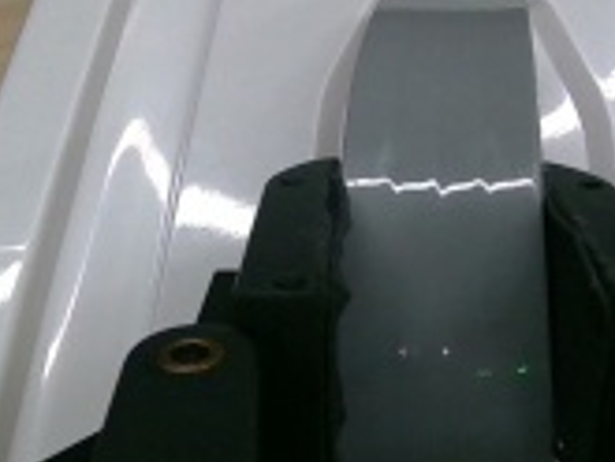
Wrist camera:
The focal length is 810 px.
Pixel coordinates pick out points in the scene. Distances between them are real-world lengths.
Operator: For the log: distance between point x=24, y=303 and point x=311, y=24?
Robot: 81 millimeters
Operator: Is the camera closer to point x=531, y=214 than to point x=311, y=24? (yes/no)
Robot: yes
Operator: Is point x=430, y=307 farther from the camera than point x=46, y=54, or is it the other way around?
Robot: point x=46, y=54
